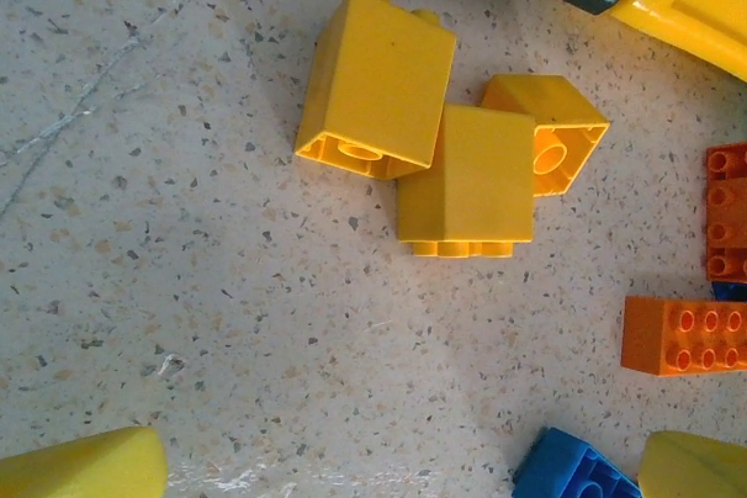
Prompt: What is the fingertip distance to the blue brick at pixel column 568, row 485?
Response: I'd put it at 11.5 cm.

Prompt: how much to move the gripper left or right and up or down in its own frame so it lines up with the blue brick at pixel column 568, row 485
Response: Move 6.3 cm right and 7.7 cm down.

